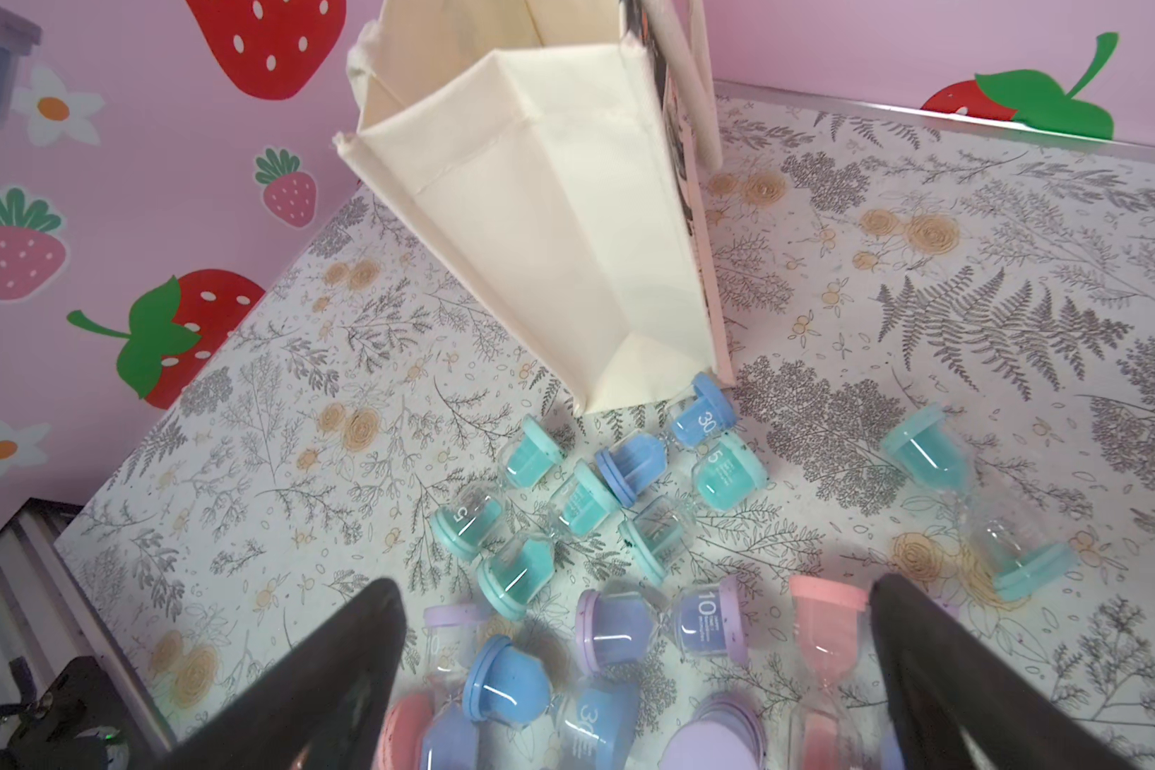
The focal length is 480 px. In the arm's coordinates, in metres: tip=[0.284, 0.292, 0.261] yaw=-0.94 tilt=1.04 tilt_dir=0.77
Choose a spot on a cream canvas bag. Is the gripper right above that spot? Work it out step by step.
Cream canvas bag: at (526, 70)
Going straight down, the gripper lands at: (719, 643)
Gap right in the image ≈ -0.039 m
Gap up in the image ≈ 0.164 m
Image right, in the arm's axes = (cos(yaw), sin(yaw)) = (cos(-0.94), sin(-0.94)) = (0.590, -0.808)
Image up, in the arm's axes = (-sin(yaw), cos(yaw)) = (0.808, 0.590)
Move = gap right × image right + gap up × image up = -0.039 × (0.590, -0.808) + 0.164 × (0.808, 0.590) = (0.110, 0.128) m
Goal = tip + move = (0.284, 0.292) + (0.110, 0.128) = (0.394, 0.420) m
Length of the move = √(0.110² + 0.128²) = 0.169 m
Lined up (within 0.02 m)? 0.169 ≥ 0.02, so no
